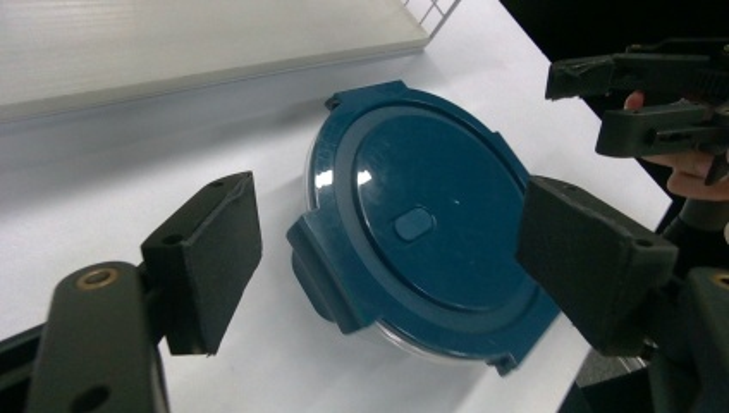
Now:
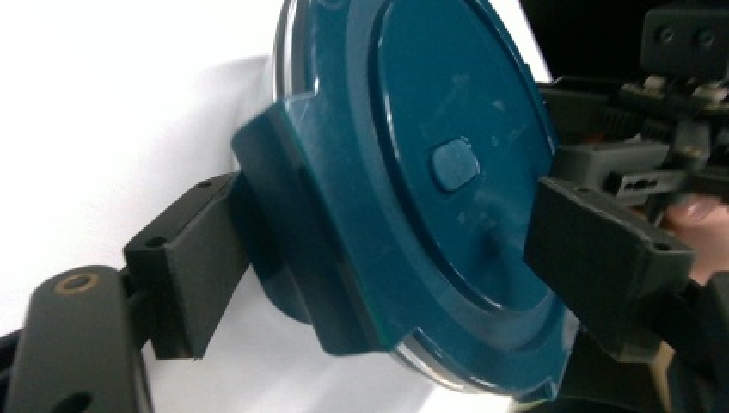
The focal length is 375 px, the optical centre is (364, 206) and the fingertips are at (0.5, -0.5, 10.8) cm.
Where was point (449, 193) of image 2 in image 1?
[409, 242]
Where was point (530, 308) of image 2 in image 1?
[498, 310]
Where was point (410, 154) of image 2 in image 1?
[377, 224]
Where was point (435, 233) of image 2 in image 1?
[399, 266]
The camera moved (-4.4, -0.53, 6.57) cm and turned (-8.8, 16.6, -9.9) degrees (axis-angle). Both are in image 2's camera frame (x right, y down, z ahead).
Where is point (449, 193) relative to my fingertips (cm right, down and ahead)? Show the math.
Same point in image 1: (409, 242)
Lens distortion: small
Corrected for the turn = (409, 242) rotated by (8.8, -16.6, 9.9) degrees = (298, 182)
Parallax in x = 298 - 449 = -151 px
Pixels from centre = 298 - 364 = -66 px
Depth = (focal length * move right - pixels from centre * move ahead) / parallax = (375 * (-4.4) - (-66) * 6.57) / (-151) = (-1650 - (-433.62)) / (-151) = -1216.38 / (-151) = 8.1 cm
Right of the camera = (x - centre x) * depth / focal length = (449 - 364) * 8.1 / 375 = 1.8 cm
Down from the camera = (y - centre y) * depth / focal length = (193 - 206) * 8.1 / 375 = -0.3 cm
From the fingertips = (right, down, depth) - fingertips = (1.8, -0.3, 8.1) - (0.5, -0.5, 10.8) = (1.3, 0.2, -2.7) cm
Is that point where the fingertips would close? maybe
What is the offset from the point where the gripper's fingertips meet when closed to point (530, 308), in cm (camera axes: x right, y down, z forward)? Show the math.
Same point in image 1: (498, 310)
Lens distortion: small
Corrected for the turn = (498, 310) rotated by (8.8, -16.6, 9.9) degrees = (369, 257)
Parallax in x = 369 - 530 = -161 px
Pixels from centre = 369 - 364 = 5 px
Depth = (focal length * move right - pixels from centre * move ahead) / parallax = (375 * (-4.4) - 5 * 6.57) / (-161) = (-1650 - 32.85) / (-161) = -1682.85 / (-161) = 10.5 cm
Right of the camera = (x - centre x) * depth / focal length = (530 - 364) * 10.5 / 375 = 4.6 cm
Down from the camera = (y - centre y) * depth / focal length = (308 - 206) * 10.5 / 375 = 2.9 cm
From the fingertips = (right, down, depth) - fingertips = (4.6, 2.9, 10.5) - (0.5, -0.5, 10.8) = (4.1, 3.4, -0.3) cm
Is that point where the fingertips would close? no
